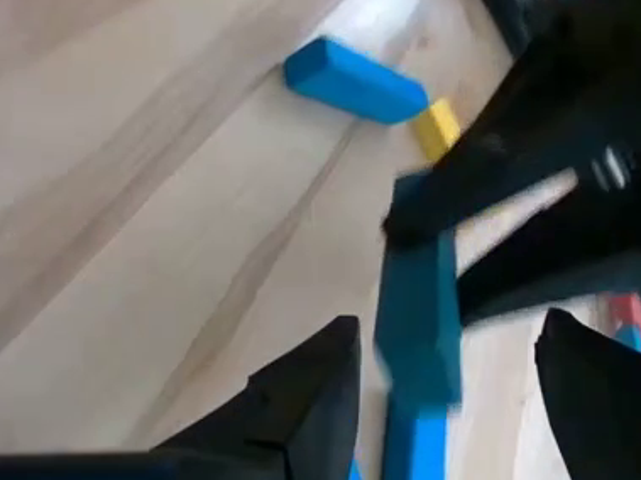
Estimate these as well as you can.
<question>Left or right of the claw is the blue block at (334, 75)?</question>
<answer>Left.</answer>
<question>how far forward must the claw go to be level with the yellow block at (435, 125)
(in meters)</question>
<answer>0.220 m.</answer>
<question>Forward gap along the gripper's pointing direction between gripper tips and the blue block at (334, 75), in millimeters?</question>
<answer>143 mm.</answer>
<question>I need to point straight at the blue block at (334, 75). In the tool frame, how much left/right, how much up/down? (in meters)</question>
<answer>0.037 m left and 0.040 m up.</answer>
